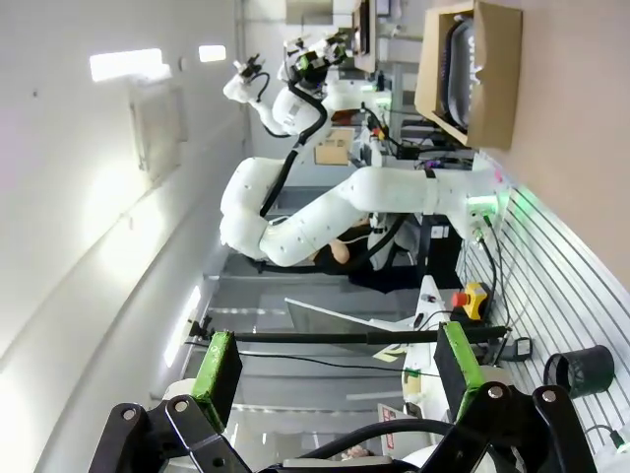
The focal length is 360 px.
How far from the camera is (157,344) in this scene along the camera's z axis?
8.961 ft

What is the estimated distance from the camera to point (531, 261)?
2.249 feet

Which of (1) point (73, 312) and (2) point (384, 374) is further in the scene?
(2) point (384, 374)

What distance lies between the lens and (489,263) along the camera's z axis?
880 mm

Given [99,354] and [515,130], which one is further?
[99,354]

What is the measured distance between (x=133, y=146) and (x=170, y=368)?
1.914m

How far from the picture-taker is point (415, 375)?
118.0cm

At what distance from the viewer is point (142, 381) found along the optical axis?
2456 millimetres

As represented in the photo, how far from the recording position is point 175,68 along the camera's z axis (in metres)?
2.880

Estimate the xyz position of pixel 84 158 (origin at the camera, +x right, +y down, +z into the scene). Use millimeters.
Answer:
(-1409, -524, 1830)

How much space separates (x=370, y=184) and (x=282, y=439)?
249.5cm

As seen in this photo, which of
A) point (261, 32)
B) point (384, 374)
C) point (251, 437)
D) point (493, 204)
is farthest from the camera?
point (261, 32)

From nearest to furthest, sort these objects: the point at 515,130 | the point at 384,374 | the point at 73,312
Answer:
the point at 515,130, the point at 73,312, the point at 384,374

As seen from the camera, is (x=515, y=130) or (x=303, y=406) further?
(x=303, y=406)

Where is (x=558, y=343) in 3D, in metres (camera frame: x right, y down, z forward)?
(0.474, 0.193, 0.565)

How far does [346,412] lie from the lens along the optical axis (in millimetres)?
2816

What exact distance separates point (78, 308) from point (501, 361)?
2167mm

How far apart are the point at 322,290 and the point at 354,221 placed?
3136 mm

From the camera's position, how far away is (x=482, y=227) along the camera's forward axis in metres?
0.850

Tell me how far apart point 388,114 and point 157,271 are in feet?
7.171

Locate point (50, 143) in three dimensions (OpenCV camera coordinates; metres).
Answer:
(-1.439, -0.548, 1.521)

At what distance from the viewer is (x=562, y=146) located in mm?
381

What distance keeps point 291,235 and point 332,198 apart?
133mm
